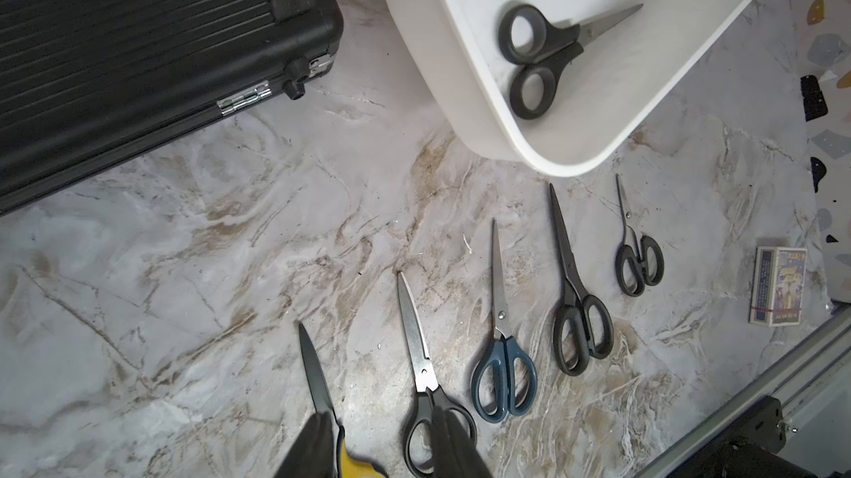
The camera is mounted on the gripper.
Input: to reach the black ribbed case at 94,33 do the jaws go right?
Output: No.
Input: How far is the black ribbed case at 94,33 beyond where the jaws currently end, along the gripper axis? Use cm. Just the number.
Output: 11.7
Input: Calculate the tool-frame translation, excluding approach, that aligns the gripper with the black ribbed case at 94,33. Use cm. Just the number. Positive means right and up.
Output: (-13.6, 9.7)
